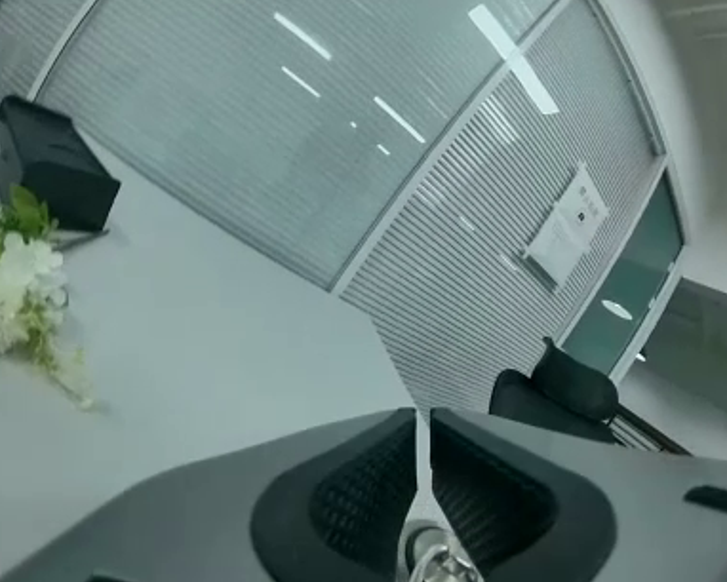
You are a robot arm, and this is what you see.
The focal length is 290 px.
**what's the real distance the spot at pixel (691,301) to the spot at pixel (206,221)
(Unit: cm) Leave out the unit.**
388.8

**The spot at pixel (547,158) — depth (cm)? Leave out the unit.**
86.0

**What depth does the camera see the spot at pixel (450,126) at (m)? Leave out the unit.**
0.764

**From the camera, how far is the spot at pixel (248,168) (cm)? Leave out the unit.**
71.5

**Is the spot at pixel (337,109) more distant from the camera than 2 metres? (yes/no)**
No.

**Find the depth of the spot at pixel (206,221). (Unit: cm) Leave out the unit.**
69.8

